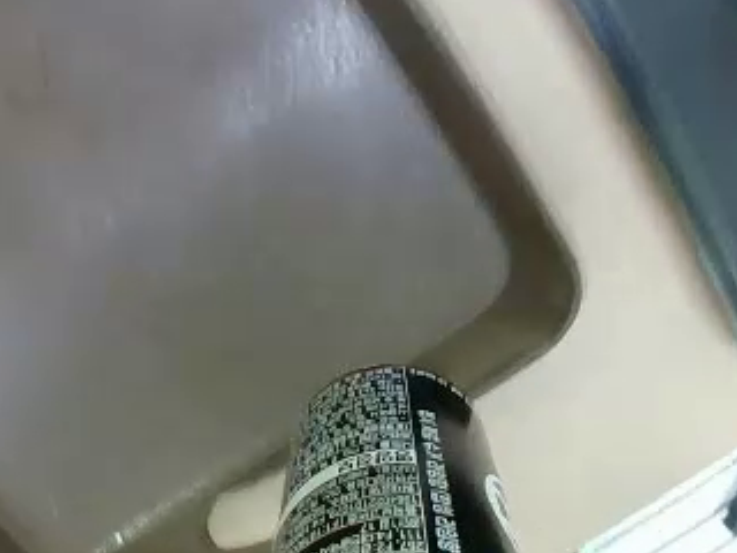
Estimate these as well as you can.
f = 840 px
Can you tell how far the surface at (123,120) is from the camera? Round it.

Approximately 0.30 m.

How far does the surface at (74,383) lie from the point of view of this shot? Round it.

Approximately 0.33 m.

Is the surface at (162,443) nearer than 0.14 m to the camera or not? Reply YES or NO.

NO.

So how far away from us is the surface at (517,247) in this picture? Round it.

Approximately 0.32 m.

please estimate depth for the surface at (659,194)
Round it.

Approximately 0.32 m.

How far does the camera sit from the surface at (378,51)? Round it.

Approximately 0.30 m.

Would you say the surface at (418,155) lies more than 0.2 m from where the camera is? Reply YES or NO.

YES.

